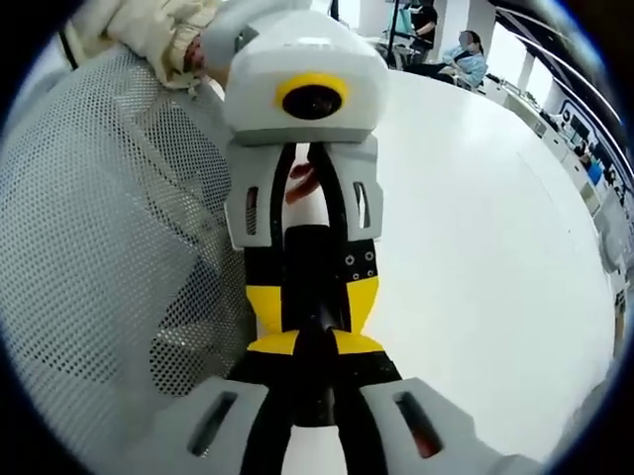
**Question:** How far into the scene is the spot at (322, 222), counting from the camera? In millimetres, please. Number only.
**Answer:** 188

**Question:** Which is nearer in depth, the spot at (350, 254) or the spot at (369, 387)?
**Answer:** spot at (369, 387)

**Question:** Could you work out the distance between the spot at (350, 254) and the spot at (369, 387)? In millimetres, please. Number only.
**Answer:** 78

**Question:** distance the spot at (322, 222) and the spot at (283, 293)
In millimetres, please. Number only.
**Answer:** 83

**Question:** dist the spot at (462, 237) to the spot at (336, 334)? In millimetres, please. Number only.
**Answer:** 166

